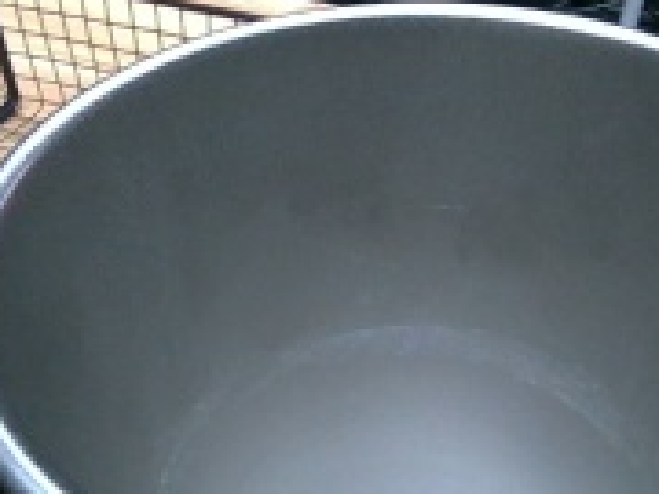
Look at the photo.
Tell me how far it is between the spot at pixel (184,137) and the spot at pixel (591,484).
(A) 8 centimeters
(B) 5 centimeters
(C) 11 centimeters

(A)

Need depth of the spot at pixel (382,173) from the camera.
(A) 11 centimeters
(B) 21 centimeters

(A)

7 centimeters: is the spot at pixel (294,323) farther than that from the camera?
(A) Yes
(B) No

(A)

Does the spot at pixel (591,484) fall at a range of less than 20 centimeters from the camera?
(A) No
(B) Yes

(B)

